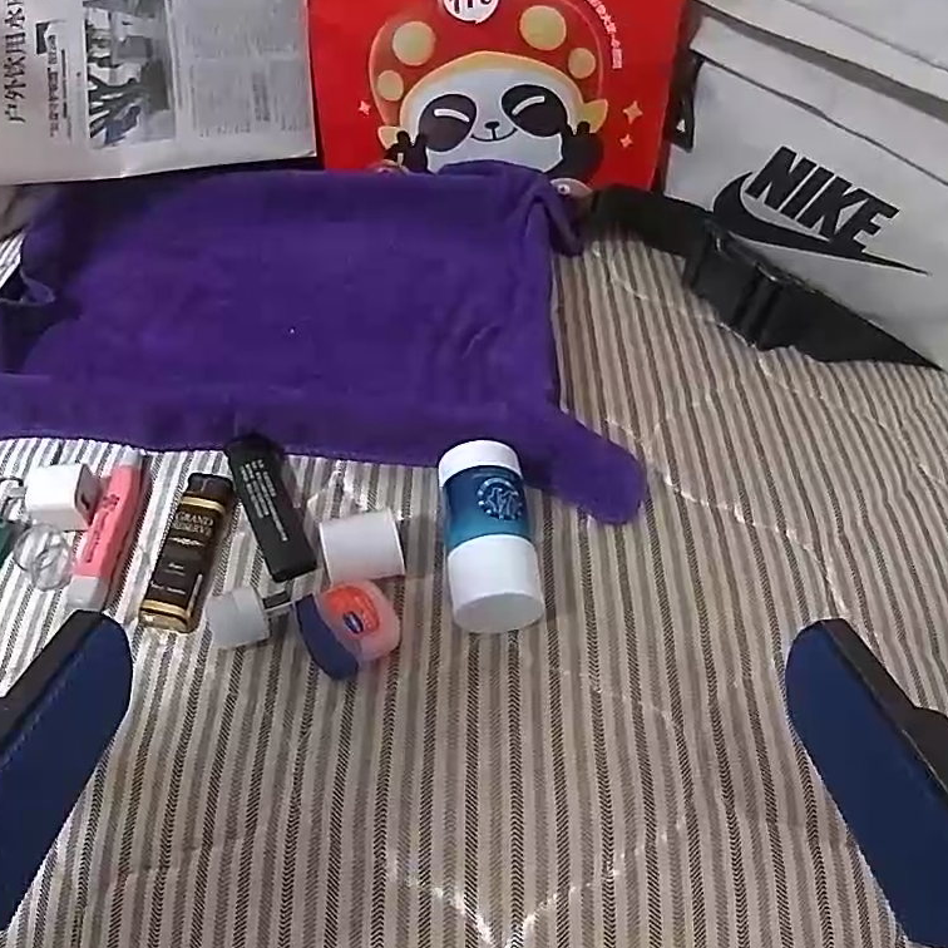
If we keep only the pixel columns to the left of the blue-and-white bottle seen at x=488, y=532's center, is the dark gold-lettered bottle seen at x=186, y=549's center kept? Answer in JSON. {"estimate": "yes"}
To tow the dark gold-lettered bottle seen at x=186, y=549 closer to the centre of the photo, which side of it should the rope be tied to, right or left? Answer in JSON. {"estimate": "right"}
Would the NumPy slice img[:, img.shape[1] // 2:] include the black tube? Answer in JSON. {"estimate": "no"}
To drag the purple towel seen at x=267, y=325 away from the centre of the photo, which way should it be pulled, right or left? Answer in JSON. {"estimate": "left"}
